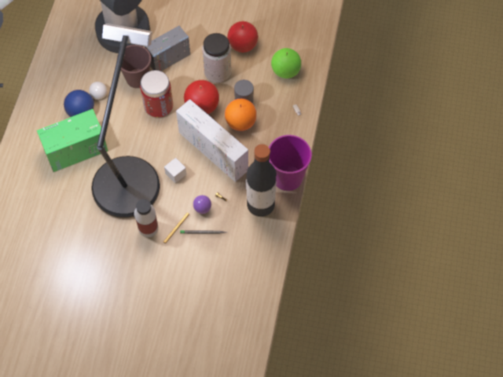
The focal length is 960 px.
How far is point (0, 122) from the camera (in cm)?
298.2
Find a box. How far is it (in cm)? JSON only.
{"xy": [169, 49], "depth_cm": 214.9}
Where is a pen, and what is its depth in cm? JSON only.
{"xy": [201, 232], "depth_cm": 200.8}
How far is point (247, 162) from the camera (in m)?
2.05
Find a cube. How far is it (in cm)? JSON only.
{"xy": [175, 170], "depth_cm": 204.6}
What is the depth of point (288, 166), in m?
2.08
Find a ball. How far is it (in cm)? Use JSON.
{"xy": [97, 90], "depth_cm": 213.3}
